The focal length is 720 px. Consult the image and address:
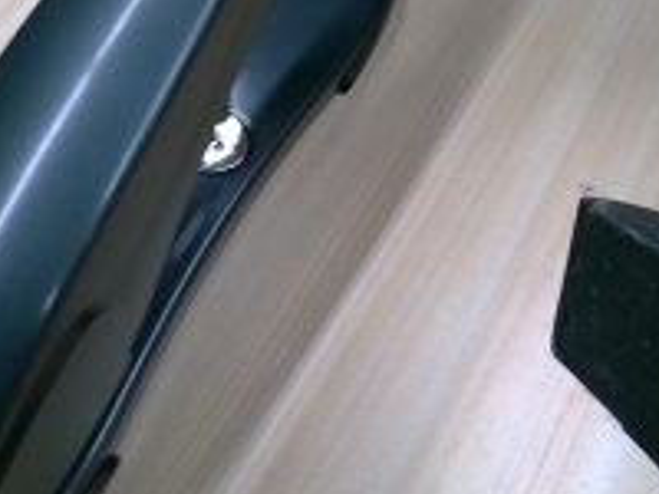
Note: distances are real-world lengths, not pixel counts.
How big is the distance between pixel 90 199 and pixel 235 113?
9.3 centimetres

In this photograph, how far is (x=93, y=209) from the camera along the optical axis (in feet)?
0.390

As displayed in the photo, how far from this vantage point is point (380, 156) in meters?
0.222

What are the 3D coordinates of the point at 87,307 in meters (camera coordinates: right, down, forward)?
(-0.044, 0.011, 0.125)

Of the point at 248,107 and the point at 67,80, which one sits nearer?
the point at 67,80

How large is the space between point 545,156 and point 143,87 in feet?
0.472

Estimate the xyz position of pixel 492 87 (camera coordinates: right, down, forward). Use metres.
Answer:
(0.051, -0.051, 0.239)

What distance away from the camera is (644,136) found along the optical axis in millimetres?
237

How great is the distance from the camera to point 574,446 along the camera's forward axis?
19.1cm

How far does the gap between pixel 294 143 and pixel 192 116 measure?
0.282ft

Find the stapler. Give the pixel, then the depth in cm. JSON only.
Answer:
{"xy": [123, 166], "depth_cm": 12.0}

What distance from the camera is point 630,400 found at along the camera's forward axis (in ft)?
0.307

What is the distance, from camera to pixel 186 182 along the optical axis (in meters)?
0.146

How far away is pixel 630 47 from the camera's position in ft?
0.830

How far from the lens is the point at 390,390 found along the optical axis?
0.627 feet

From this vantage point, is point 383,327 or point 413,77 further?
point 413,77

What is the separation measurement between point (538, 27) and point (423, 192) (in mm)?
79

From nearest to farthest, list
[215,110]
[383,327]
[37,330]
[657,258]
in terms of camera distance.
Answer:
[657,258] → [37,330] → [215,110] → [383,327]
